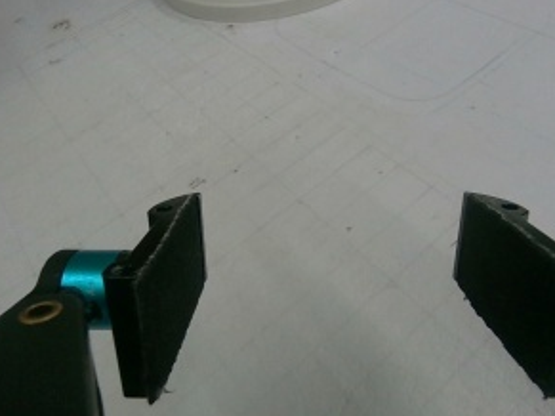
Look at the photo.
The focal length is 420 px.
**Question:** The point at (239, 65) and the point at (456, 229): which of them is farther from the lens?
**Answer:** point at (239, 65)

**Question:** the point at (191, 41) further than 160 mm from cam
Return a boolean.
**Answer:** true

**Question:** What's the length of the vector from the point at (292, 327) to the point at (191, 41), in millimetres?
**Answer:** 228

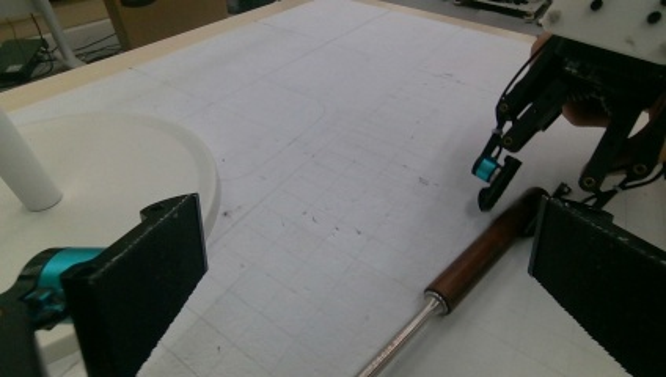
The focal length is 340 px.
**Question:** The point at (307, 148) and the point at (588, 71): which of them is farther from the lens?
**Answer:** point at (307, 148)

**Question:** the point at (129, 121) further than 440 mm from cam
Return a boolean.
**Answer:** false

**Question:** What's the length of the vector from the point at (588, 71) to the point at (129, 121), in millimetres?
**Answer:** 326

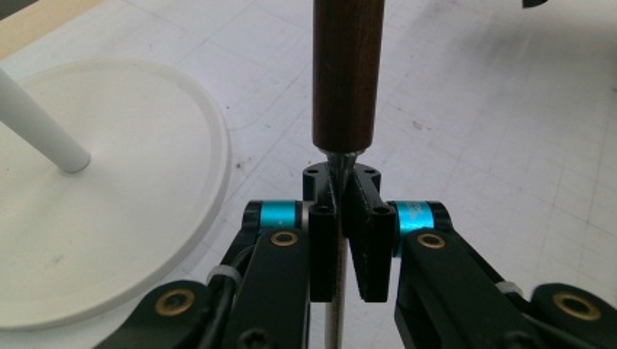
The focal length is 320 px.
**Question:** The point at (363, 118) and the point at (26, 293): which of them is farther from the lens?
**Answer:** point at (26, 293)

**Question:** the point at (575, 157) further than 400 mm from cam
Return a boolean.
**Answer:** false

**Question:** What's the length of the vector from the point at (275, 191) to the point at (470, 85), in millimetres?
**Answer:** 206

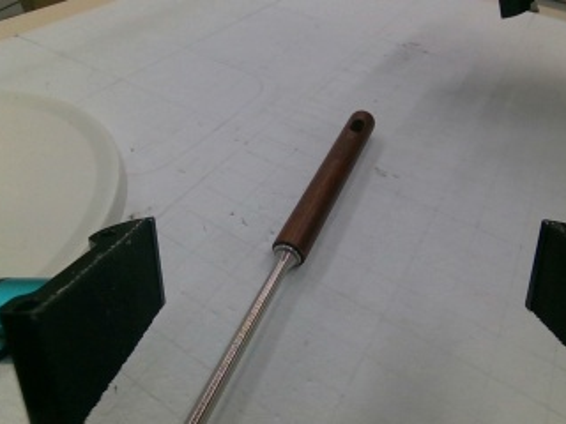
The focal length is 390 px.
**Question:** The point at (237, 347) and the point at (441, 83): which of them is farther from the lens?
**Answer:** point at (441, 83)

**Question:** the point at (234, 310) further than 300 mm from cam
Return a boolean.
**Answer:** false

**Question:** What's the length of the vector from the point at (32, 133) to the point at (234, 310), in millimetres?
**Answer:** 172

